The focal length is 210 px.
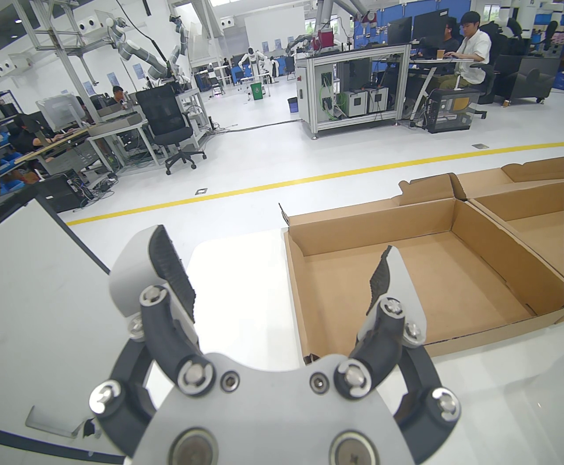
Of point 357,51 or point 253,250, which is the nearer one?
point 253,250

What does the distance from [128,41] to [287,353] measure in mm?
4015

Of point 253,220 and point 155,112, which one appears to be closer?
point 253,220

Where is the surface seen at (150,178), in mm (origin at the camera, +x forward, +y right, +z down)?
(2971, -1796, -825)

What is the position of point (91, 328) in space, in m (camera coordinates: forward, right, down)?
(0.448, -0.413, 0.208)

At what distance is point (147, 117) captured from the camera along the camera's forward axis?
9.345ft

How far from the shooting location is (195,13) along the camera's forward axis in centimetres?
443.9

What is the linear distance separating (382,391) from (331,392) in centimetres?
24.2

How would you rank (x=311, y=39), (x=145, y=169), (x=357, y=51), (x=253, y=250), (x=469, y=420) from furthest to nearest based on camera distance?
(x=145, y=169), (x=311, y=39), (x=357, y=51), (x=253, y=250), (x=469, y=420)

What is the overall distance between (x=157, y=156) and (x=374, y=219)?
402.8 centimetres

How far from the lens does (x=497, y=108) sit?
2945 millimetres

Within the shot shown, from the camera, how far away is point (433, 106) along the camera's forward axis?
248.1cm

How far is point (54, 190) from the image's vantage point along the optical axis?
8.345ft

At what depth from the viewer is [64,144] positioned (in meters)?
2.788

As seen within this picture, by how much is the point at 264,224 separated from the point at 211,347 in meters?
1.440

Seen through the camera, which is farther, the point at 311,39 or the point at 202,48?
the point at 202,48

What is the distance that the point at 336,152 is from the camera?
8.373 ft

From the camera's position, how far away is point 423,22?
2306 mm

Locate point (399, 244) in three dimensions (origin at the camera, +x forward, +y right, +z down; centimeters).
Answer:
(39.0, 23.4, 1.6)

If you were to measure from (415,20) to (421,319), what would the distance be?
3.970 metres

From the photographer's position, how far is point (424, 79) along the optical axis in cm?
271.1

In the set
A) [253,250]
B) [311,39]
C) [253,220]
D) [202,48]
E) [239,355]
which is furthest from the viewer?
[202,48]

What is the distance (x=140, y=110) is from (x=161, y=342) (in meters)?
4.060
